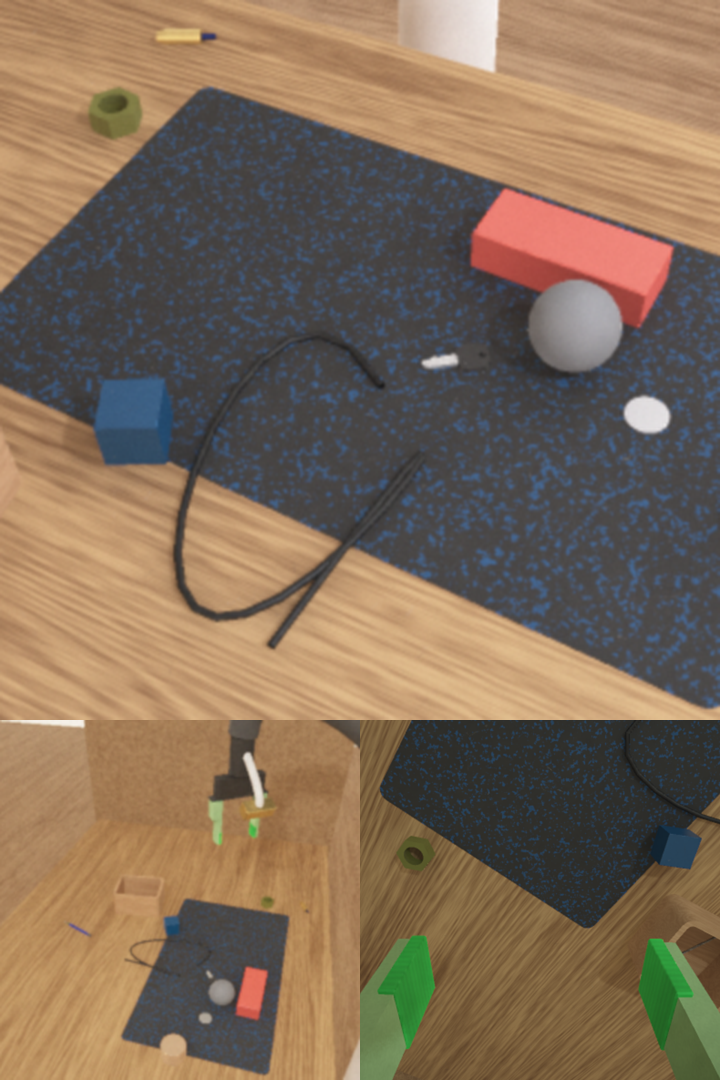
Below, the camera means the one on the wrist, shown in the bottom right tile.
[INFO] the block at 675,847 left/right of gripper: right
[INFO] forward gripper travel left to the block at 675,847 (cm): 21.6
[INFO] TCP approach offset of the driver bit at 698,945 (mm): 245
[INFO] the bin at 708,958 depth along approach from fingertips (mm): 248
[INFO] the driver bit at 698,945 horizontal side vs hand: right
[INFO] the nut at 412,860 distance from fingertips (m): 0.288
